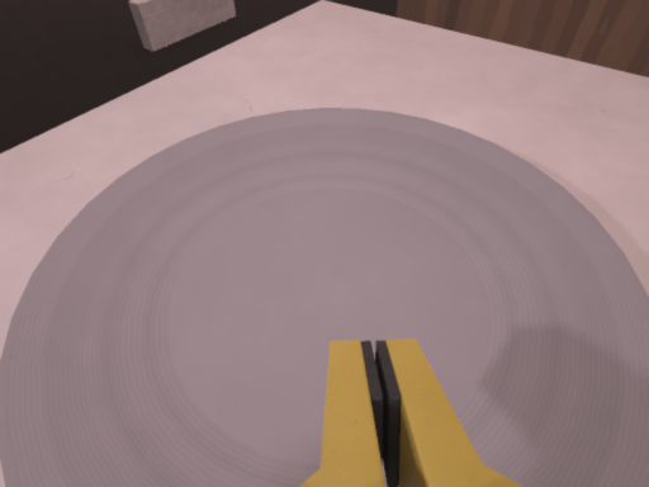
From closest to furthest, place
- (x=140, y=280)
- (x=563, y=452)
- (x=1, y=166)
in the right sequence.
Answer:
(x=563, y=452) < (x=140, y=280) < (x=1, y=166)

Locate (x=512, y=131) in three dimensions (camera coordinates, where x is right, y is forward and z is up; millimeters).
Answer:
(127, 271, 76)

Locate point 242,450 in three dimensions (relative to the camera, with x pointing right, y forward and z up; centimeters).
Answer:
(-2.8, 13.9, -7.2)

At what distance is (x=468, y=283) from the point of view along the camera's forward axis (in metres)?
0.184

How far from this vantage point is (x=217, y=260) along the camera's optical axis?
196 mm

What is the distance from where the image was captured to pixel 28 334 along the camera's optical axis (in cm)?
15.1

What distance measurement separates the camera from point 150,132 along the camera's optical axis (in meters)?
0.280

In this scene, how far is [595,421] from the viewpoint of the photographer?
0.130 meters

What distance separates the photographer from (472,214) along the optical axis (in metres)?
0.207

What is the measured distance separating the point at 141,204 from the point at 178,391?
100mm

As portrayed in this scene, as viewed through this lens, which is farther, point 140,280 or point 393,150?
point 393,150

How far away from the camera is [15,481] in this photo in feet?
0.384

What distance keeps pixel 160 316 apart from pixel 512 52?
35.4 centimetres

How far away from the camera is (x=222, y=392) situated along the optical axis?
0.153 meters

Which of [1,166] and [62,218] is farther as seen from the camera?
[1,166]

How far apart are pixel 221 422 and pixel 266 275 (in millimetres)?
67

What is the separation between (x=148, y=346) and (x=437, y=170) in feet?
0.557

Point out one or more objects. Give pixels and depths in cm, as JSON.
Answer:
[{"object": "plate", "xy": [304, 258], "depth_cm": 19.6}]
